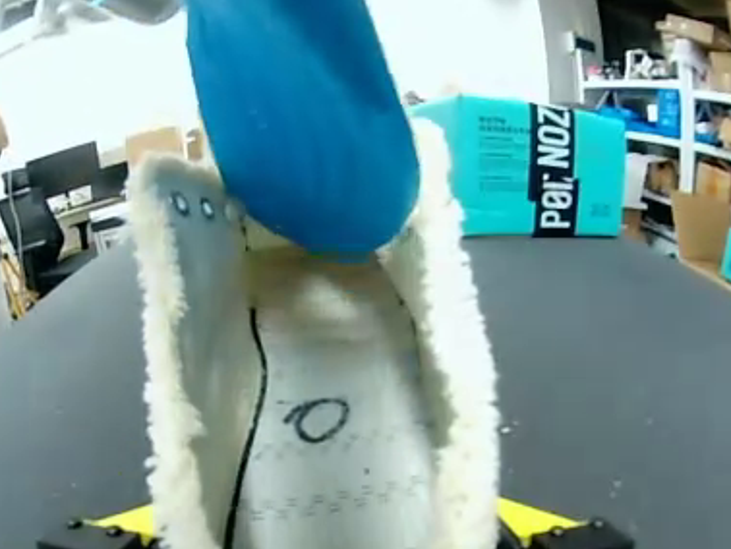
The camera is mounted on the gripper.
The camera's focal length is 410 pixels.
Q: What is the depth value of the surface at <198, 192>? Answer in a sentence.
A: Measured from the camera, the surface at <198, 192> is 129mm away.
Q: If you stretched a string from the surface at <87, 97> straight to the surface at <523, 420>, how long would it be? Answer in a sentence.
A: Measured point to point, the surface at <87, 97> and the surface at <523, 420> are 3469mm apart.
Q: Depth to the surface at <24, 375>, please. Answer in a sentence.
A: The picture puts the surface at <24, 375> at a depth of 190mm.
